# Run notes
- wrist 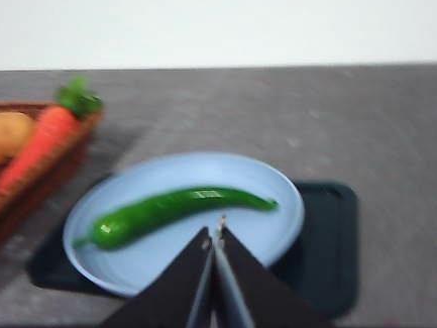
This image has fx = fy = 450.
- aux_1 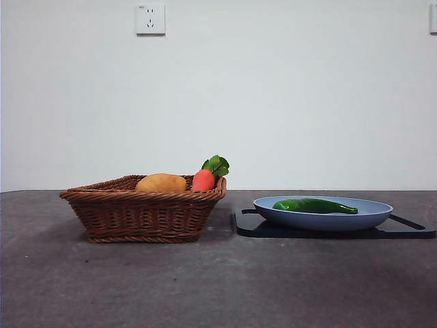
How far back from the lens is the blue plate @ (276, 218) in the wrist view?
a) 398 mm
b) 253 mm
a)
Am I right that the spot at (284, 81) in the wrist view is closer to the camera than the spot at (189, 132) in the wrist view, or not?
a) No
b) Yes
a)
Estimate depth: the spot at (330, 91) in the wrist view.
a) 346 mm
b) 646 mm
b)
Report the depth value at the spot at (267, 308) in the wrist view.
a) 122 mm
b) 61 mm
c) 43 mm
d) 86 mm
d)
